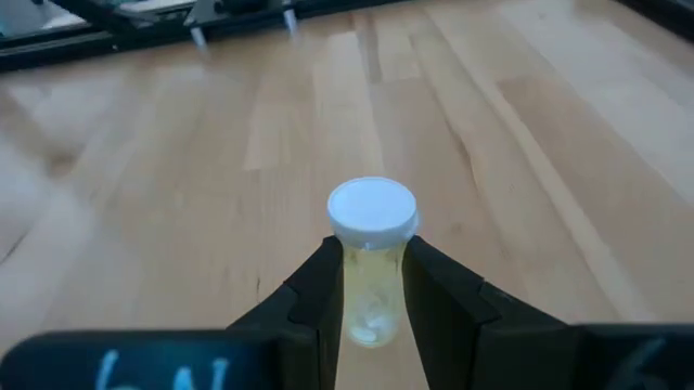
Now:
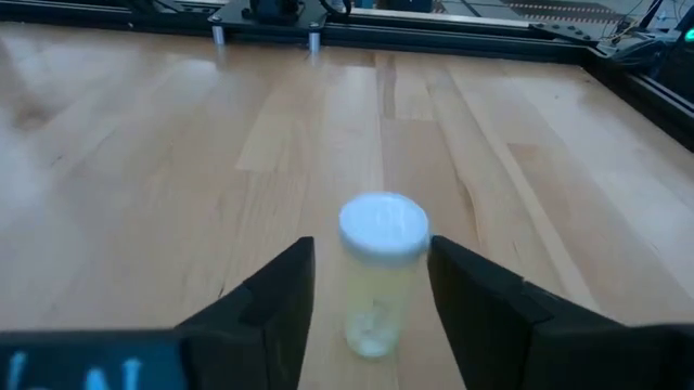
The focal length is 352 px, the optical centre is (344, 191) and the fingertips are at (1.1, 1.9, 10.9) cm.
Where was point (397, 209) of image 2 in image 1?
[382, 191]
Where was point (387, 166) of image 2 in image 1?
[382, 134]
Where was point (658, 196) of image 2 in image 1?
[654, 102]
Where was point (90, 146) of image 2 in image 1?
[116, 177]
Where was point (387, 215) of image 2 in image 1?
[373, 199]
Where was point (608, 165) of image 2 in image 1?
[600, 78]
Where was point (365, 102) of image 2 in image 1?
[352, 71]
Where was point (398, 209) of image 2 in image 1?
[383, 191]
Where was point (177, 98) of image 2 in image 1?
[177, 111]
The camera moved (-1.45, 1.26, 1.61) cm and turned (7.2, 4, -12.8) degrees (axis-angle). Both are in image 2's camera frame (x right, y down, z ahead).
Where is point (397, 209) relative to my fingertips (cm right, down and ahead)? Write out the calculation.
Match in image 1: (382, 191)
Lens distortion: small
Without the rotation = (382, 191) rotated by (-7.2, -4, 12.8) degrees = (352, 241)
Parallax in x = 352 - 397 = -45 px
Pixels from centre = 352 - 344 = 8 px
Depth = (focal length * move right - pixels from centre * move ahead) / parallax = (352 * (-1.45) - 8 * 1.61) / (-45) = (-510.4 - 12.88) / (-45) = -523.28 / (-45) = 11.6 cm
Right of the camera = (x - centre x) * depth / focal length = (397 - 344) * 11.6 / 352 = 1.7 cm
Down from the camera = (y - centre y) * depth / focal length = (209 - 191) * 11.6 / 352 = 0.6 cm
Offset = (right, down, depth) - fingertips = (1.7, 0.6, 11.6) - (1.1, 1.9, 10.9) = (0.6, -1.3, 0.7) cm
Would closing now pinch that exact spot? maybe
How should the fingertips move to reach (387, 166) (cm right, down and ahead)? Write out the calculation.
Match in image 1: (382, 134)
Lens distortion: small
Without the rotation = (382, 134) rotated by (-7.2, -4, 12.8) degrees = (364, 185)
Parallax in x = 364 - 387 = -23 px
Pixels from centre = 364 - 344 = 20 px
Depth = (focal length * move right - pixels from centre * move ahead) / parallax = (352 * (-1.45) - 20 * 1.61) / (-23) = (-510.4 - 32.2) / (-23) = -542.6 / (-23) = 23.6 cm
Right of the camera = (x - centre x) * depth / focal length = (387 - 344) * 23.6 / 352 = 2.9 cm
Down from the camera = (y - centre y) * depth / focal length = (166 - 191) * 23.6 / 352 = -1.7 cm
Offset = (right, down, depth) - fingertips = (2.9, -1.7, 23.6) - (1.1, 1.9, 10.9) = (1.8, -3.6, 12.7) cm
Would closing now pinch that exact spot? no
